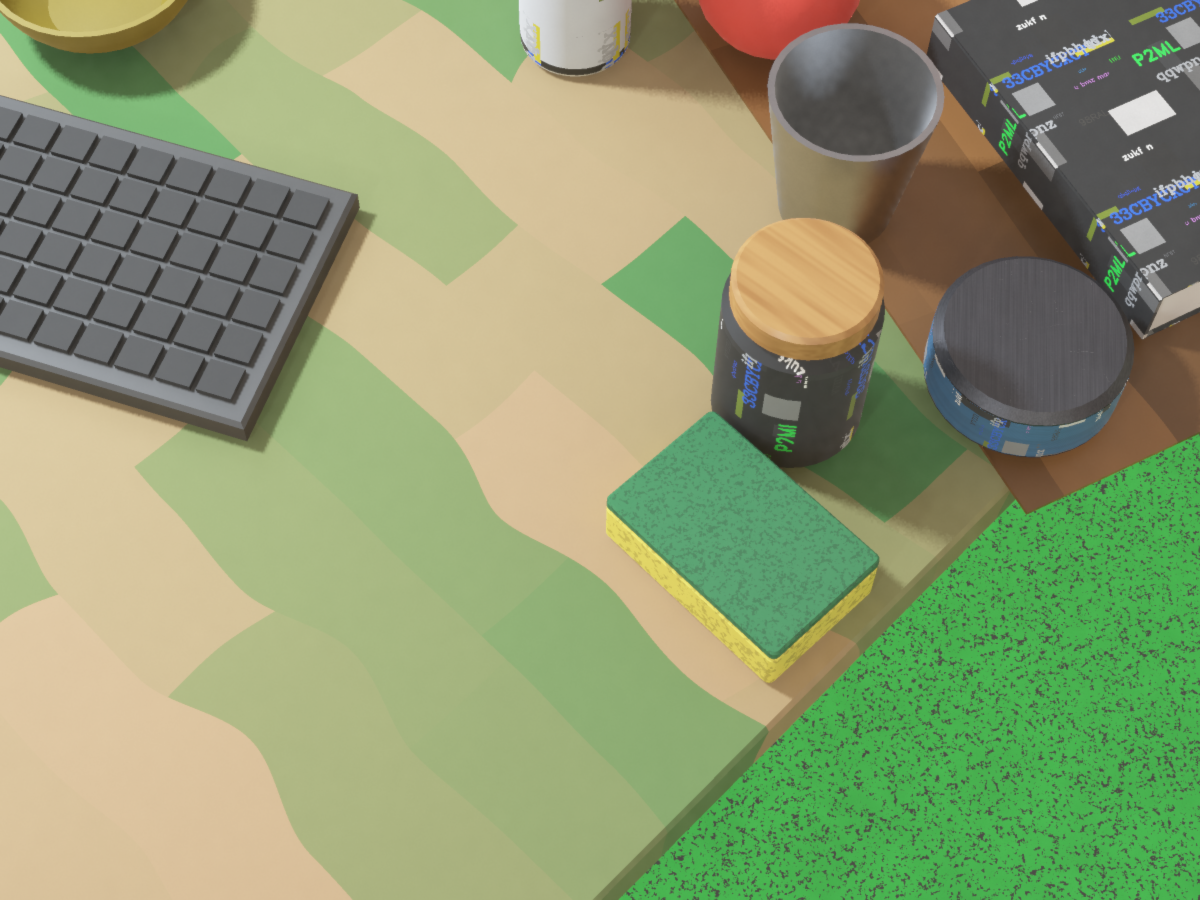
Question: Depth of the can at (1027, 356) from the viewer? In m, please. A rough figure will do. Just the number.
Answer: 0.85

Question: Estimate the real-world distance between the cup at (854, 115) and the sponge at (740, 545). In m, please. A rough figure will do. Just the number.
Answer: 0.22

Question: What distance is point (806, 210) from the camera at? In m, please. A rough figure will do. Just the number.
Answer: 0.89

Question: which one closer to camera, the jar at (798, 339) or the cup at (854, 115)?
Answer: jar

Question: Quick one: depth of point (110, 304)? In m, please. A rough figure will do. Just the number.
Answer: 0.88

